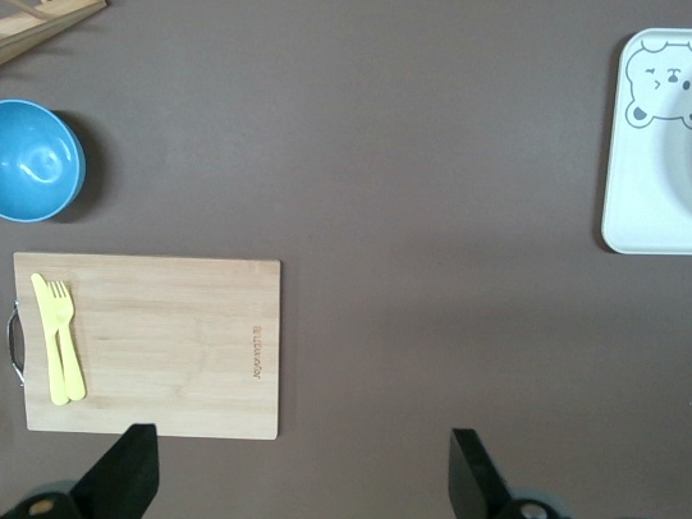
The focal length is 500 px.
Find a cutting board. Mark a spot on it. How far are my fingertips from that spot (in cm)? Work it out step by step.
Where the fingertips would meet: pixel (304, 456), depth ~ 16.4 cm
Cutting board: pixel (175, 334), depth ~ 62.4 cm
Forward = object depth - fingertip depth = 62.4 - 16.4 = 46.0 cm
Right of the fingertips ~ -19.1 cm
Down from the fingertips ~ 2.1 cm
Distance = sqrt(forward**2 + right**2 + down**2) = sqrt(46.0**2 + (-19.1)**2 + 2.1**2) = 49.9 cm
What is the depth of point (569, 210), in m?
0.620
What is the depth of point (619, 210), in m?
0.615
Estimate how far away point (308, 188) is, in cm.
60.9
